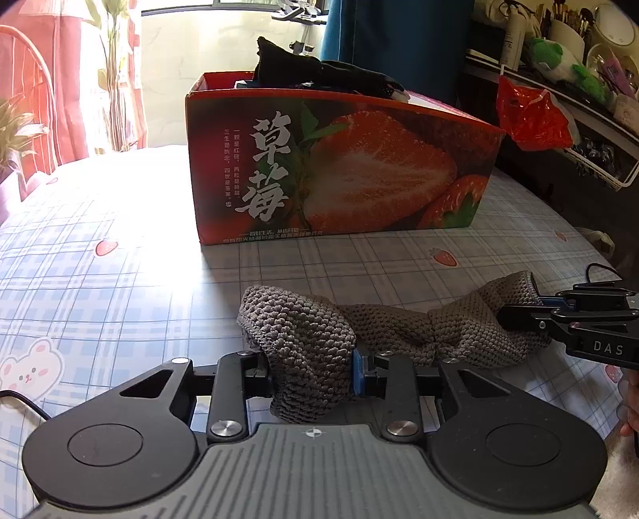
Compute the depth of pixel [230, 22] in camera coordinates. -> 1.375 meters
hey which is further back, pixel [409, 147] or pixel [284, 363] -> pixel [409, 147]
Tell me if pixel [305, 196] is nearer to the camera than 0.1 meters. Yes or no? -> no
Need to know the nearer one: pixel [550, 366] or pixel [389, 80]. -> pixel [550, 366]
Where along the depth axis is pixel [557, 331], counting from the camera? -> 0.148 meters
Give an estimate of the distance between pixel [305, 196] and pixel [557, 331]. -> 0.219 meters
